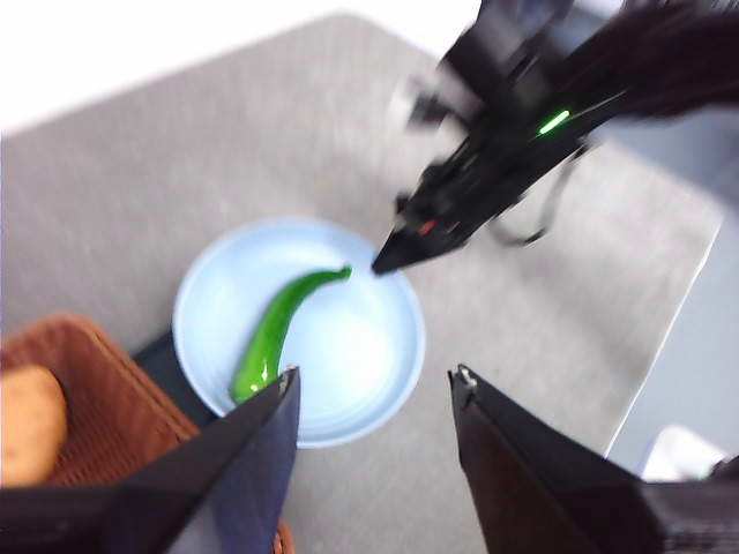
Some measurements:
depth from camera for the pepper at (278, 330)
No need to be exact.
Approx. 484 millimetres.
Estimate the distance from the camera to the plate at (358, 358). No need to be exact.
Approx. 523 millimetres.
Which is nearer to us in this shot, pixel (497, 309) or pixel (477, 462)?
Pixel (477, 462).
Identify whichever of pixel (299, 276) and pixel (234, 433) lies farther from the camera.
Pixel (299, 276).
